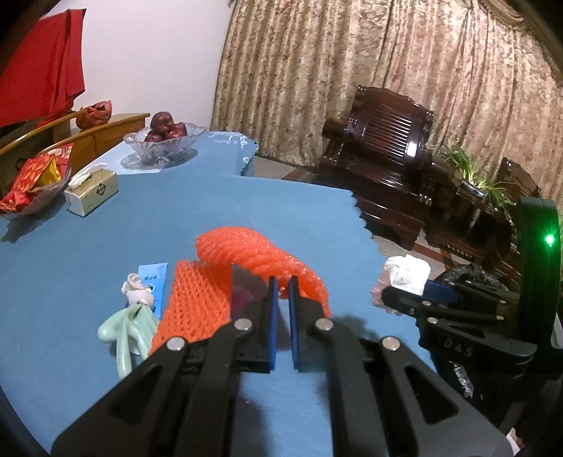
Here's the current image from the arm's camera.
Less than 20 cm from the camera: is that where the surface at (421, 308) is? Yes.
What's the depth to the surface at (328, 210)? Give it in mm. I'd say 457 mm.
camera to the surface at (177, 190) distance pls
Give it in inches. Somewhere near 17.1 in.
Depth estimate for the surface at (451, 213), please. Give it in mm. Approximately 1241 mm.
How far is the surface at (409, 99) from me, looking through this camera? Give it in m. 1.382 m, roughly.
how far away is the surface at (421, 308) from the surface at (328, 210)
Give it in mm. approx 345 mm
